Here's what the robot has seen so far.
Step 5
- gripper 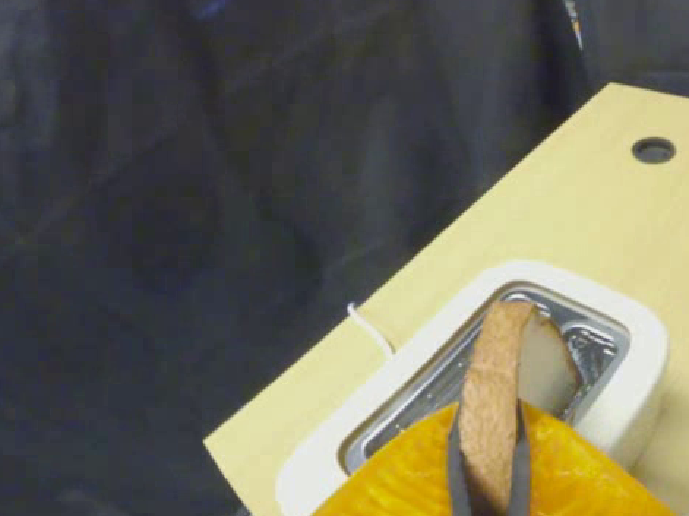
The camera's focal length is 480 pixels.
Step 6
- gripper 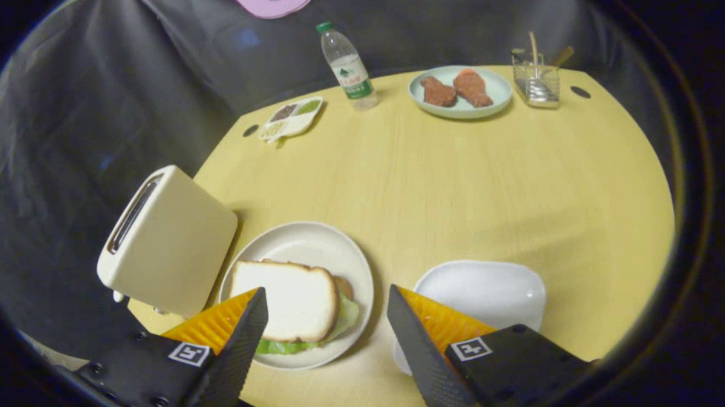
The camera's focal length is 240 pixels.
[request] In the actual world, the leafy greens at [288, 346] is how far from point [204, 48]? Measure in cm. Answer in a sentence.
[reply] The vector from the leafy greens at [288, 346] to point [204, 48] has a length of 99.3 cm.
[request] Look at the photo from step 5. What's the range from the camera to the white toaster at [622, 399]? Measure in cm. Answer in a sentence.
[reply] The white toaster at [622, 399] has a depth from the camera of 16.6 cm.
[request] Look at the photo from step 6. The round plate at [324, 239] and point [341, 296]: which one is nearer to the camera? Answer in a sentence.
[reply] Of point [341, 296] and the round plate at [324, 239], the one nearer the lens is point [341, 296].
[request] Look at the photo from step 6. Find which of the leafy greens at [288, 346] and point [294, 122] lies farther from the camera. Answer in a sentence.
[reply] Looking at the leafy greens at [288, 346] and point [294, 122], the one further back is point [294, 122].
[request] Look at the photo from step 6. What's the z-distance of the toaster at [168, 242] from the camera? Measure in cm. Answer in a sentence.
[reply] The estimated depth of the toaster at [168, 242] from the camera is 23.8 cm.
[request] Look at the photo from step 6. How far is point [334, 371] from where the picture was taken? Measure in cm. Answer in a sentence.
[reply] Relative to the camera, point [334, 371] sits at a depth of 19.5 cm.
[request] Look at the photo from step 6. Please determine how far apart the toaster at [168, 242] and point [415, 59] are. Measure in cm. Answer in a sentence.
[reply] Taking depth into account, the toaster at [168, 242] and point [415, 59] are 76.2 cm apart.
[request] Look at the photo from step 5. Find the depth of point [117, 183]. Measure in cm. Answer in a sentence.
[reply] The camera is separated from point [117, 183] by 59.2 cm.
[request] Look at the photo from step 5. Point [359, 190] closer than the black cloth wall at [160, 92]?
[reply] no
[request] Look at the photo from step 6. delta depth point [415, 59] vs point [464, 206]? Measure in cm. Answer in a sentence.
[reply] From the camera, point [415, 59] is more distant than point [464, 206] by 30.4 cm.
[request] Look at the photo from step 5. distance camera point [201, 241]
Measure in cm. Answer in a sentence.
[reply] In camera coordinates, point [201, 241] has a depth of 68.4 cm.
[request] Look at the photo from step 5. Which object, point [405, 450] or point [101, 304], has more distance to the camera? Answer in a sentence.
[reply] Checking point [405, 450] against point [101, 304], the farther from the camera turns out to be point [101, 304].
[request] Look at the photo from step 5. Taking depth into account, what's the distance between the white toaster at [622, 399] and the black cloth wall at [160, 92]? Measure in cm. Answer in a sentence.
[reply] The Euclidean distance from the white toaster at [622, 399] to the black cloth wall at [160, 92] measures 61.2 cm.
